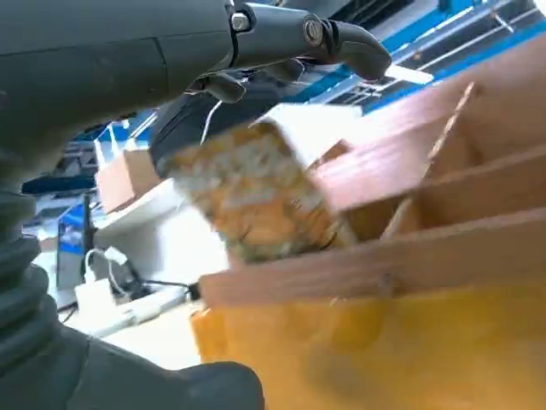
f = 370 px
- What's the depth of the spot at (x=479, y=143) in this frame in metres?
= 0.169
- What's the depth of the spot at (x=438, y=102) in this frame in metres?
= 0.216
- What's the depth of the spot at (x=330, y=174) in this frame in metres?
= 0.223
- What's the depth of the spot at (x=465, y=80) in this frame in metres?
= 0.203
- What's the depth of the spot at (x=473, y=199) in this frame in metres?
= 0.111
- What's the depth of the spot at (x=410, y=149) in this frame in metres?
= 0.187
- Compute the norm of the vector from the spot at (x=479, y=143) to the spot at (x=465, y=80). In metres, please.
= 0.055
